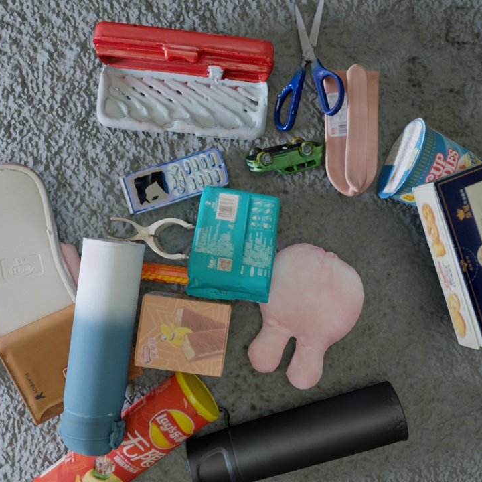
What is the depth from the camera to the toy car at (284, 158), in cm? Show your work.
Edge pixels: (247, 166), (323, 148)
Real size across the line of sight ≈ 9.1 cm
Apparent size = sqrt((323 - 247)^2 + (166 - 148)^2) = 78 px
Focal length ≈ 610 px
Distance from the camera = focal length * real size / apparent size = 610 * 9.1 / 78 = 71.2 cm
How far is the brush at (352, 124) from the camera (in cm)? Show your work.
Edge pixels: (353, 64), (350, 196)
Real size across the line of sight ≈ 15.3 cm
Apparent size = sqrt((353 - 350)^2 + (196 - 64)^2) = 132 px
Distance from the camera = focal length * real size / apparent size = 610 * 15.3 / 132 = 70.7 cm
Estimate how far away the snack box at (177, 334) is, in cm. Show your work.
Edge pixels: (138, 327), (227, 339)
Real size across the line of sight ≈ 10.1 cm
Apparent size = sqrt((227 - 138)^2 + (339 - 327)^2) = 90 px
Distance from the camera = focal length * real size / apparent size = 610 * 10.1 / 90 = 68.5 cm
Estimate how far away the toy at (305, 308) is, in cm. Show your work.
Edge pixels: (333, 252), (290, 383)
Real size across the line of sight ≈ 15.8 cm
Apparent size = sqrt((333 - 290)^2 + (383 - 252)^2) = 138 px
Distance from the camera = focal length * real size / apparent size = 610 * 15.8 / 138 = 69.8 cm
